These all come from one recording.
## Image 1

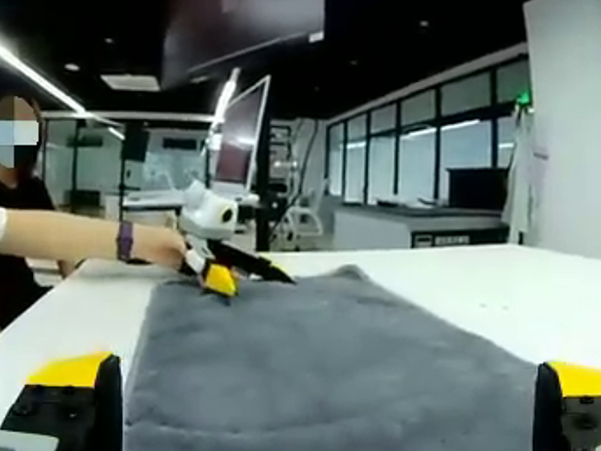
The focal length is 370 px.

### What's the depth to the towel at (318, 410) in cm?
23 cm

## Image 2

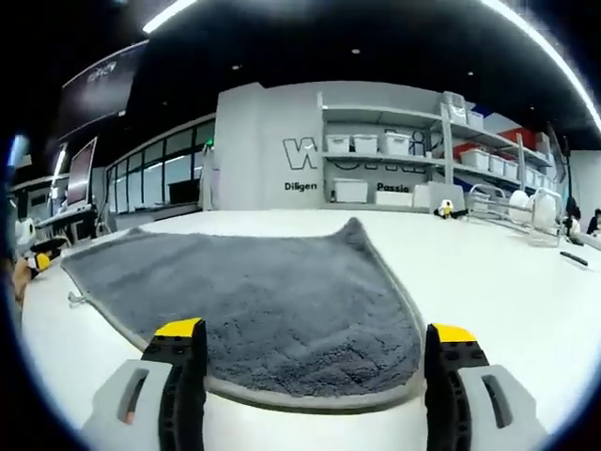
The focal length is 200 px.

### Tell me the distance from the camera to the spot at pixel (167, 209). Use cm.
200 cm

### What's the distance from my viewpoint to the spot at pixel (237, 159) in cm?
257 cm

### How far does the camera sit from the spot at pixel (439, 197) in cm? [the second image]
167 cm

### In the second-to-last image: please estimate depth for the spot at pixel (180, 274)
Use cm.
60 cm

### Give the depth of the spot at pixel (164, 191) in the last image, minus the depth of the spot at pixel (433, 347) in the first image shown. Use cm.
328 cm

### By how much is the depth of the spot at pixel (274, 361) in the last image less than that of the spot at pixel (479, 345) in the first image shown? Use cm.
22 cm

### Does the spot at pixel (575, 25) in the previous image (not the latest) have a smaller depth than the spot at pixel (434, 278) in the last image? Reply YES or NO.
NO

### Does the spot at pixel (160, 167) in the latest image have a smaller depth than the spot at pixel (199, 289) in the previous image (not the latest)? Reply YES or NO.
NO

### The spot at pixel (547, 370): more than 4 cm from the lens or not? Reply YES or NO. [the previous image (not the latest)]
YES

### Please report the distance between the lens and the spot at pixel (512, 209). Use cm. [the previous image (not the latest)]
235 cm

